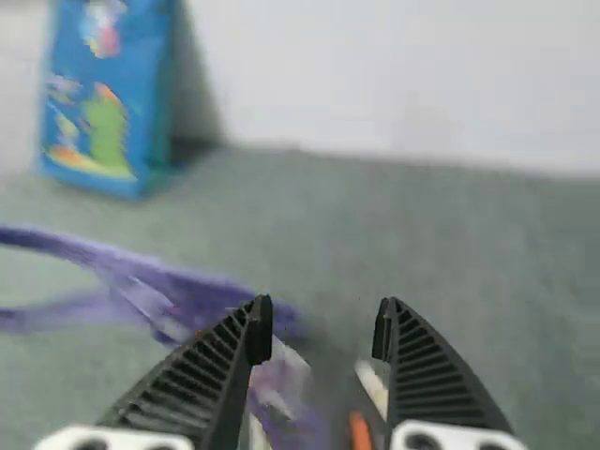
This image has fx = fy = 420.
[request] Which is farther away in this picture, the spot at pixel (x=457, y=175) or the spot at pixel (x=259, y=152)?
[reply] spot at pixel (x=259, y=152)
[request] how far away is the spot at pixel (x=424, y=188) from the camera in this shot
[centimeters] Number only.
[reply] 44.4
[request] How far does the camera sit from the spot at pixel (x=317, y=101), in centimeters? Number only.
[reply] 48.9
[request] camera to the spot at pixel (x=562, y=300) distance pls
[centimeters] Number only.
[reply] 31.5
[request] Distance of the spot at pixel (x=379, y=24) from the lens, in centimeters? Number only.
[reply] 40.6
